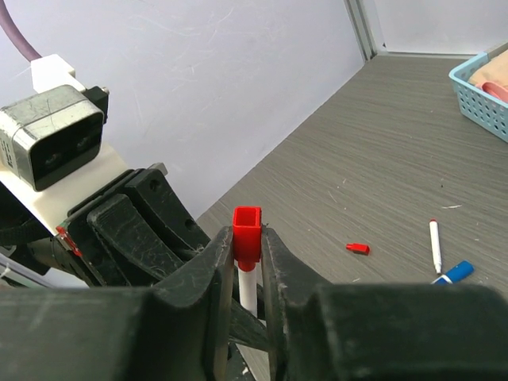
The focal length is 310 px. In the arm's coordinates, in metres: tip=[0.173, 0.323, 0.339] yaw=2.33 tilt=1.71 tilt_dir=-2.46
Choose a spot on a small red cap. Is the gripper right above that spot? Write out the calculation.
Small red cap: at (357, 248)
Spot straight below the gripper: (245, 231)
Offset right in the image ≈ 0.019 m
Offset up in the image ≈ 0.202 m, after correcting for the viewing angle (in raw pixels, the point is below the landing spot)
Image right, in the arm's axes = (cos(yaw), sin(yaw)) = (cos(2.33), sin(2.33)) = (-0.688, 0.725)
Image up, in the arm's axes = (-sin(yaw), cos(yaw)) = (-0.725, -0.688)
Move = offset right × image right + offset up × image up = 0.019 × (-0.688, 0.725) + 0.202 × (-0.725, -0.688) = (-0.160, -0.125) m
Target = tip + move = (0.173, 0.323) + (-0.160, -0.125) = (0.013, 0.198) m
Distance to move = √((-0.160)² + (-0.125)²) = 0.203 m
Lined up (within 0.02 m)? 0.203 ≥ 0.02, so no
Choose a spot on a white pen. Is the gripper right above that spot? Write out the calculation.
White pen: at (434, 233)
Spot straight below the gripper: (245, 231)
Offset right in the image ≈ 0.124 m
Offset up in the image ≈ 0.187 m
Image right, in the arm's axes = (cos(yaw), sin(yaw)) = (cos(2.33), sin(2.33)) = (-0.688, 0.725)
Image up, in the arm's axes = (-sin(yaw), cos(yaw)) = (-0.725, -0.688)
Move = offset right × image right + offset up × image up = 0.124 × (-0.688, 0.725) + 0.187 × (-0.725, -0.688) = (-0.221, -0.039) m
Target = tip + move = (0.173, 0.323) + (-0.221, -0.039) = (-0.048, 0.284) m
Distance to move = √((-0.221)² + (-0.039)²) = 0.224 m
Lined up (within 0.02 m)? 0.224 ≥ 0.02, so no
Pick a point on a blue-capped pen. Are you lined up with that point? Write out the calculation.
Blue-capped pen: at (464, 269)
Spot straight below the gripper: (245, 231)
Offset right in the image ≈ 0.133 m
Offset up in the image ≈ 0.124 m, after correcting for the viewing angle (in raw pixels, the point is below the landing spot)
Image right, in the arm's axes = (cos(yaw), sin(yaw)) = (cos(2.33), sin(2.33)) = (-0.688, 0.725)
Image up, in the arm's axes = (-sin(yaw), cos(yaw)) = (-0.725, -0.688)
Move = offset right × image right + offset up × image up = 0.133 × (-0.688, 0.725) + 0.124 × (-0.725, -0.688) = (-0.181, 0.011) m
Target = tip + move = (0.173, 0.323) + (-0.181, 0.011) = (-0.008, 0.334) m
Distance to move = √((-0.181)² + 0.011²) = 0.181 m
Lined up (within 0.02 m)? 0.181 ≥ 0.02, so no
